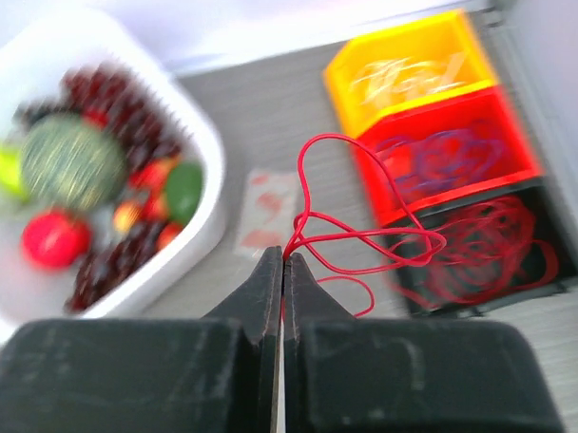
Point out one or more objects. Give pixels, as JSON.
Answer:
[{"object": "thin red cable", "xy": [365, 239]}]

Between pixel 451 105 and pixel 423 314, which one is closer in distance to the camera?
pixel 423 314

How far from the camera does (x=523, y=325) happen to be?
0.433 meters

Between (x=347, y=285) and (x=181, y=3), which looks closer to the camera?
(x=347, y=285)

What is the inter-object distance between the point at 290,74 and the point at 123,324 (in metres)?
0.581

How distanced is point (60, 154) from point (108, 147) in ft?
0.177

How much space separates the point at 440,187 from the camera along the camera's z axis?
0.480 m

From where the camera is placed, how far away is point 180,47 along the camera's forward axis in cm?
58.3

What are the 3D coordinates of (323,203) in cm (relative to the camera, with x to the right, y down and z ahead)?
(4.6, -1.7, 50.0)

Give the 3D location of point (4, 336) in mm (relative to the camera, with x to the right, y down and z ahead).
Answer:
(-262, 111, 341)

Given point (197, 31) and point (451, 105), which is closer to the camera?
point (451, 105)

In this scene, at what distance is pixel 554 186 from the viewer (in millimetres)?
478

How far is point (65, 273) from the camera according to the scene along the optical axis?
0.476 m

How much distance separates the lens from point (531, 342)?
16.82 inches

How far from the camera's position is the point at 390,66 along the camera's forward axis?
20.18 inches

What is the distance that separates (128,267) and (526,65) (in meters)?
0.643

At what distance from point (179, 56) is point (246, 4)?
0.472 ft

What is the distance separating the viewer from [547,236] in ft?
1.331
